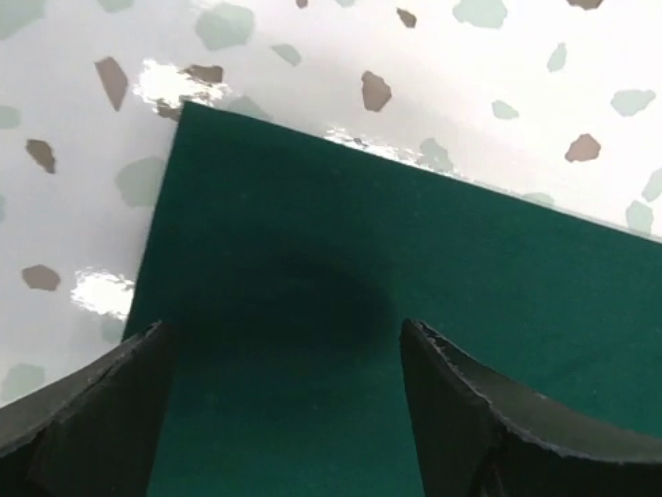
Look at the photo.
Q1. what is distance of the point at (619, 168) to the camera
(Unit: mm)
A1. 163

Q2. Depth to the point at (590, 234), please. (Unit: mm)
A2. 166

Q3. So is the point at (408, 121) further from the camera than 350 millimeters, would you say? Return a boolean.
A3. False

Q4. The point at (618, 379) — depth? (Unit: mm)
A4. 179

Q5. how far away is the point at (454, 209) from the camera in this shot
(Unit: mm)
A5. 159

Q6. How far is the point at (469, 251) from me, looking through this camera? (Unit: mm)
A6. 163

